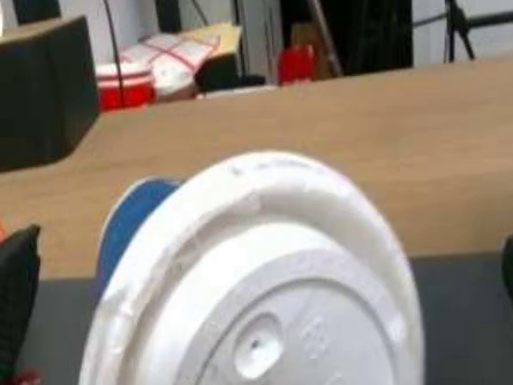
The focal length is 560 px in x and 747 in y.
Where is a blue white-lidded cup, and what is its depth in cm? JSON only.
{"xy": [253, 379], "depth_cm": 12.2}
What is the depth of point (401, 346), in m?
0.13
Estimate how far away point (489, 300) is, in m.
0.22
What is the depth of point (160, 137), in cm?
46.3
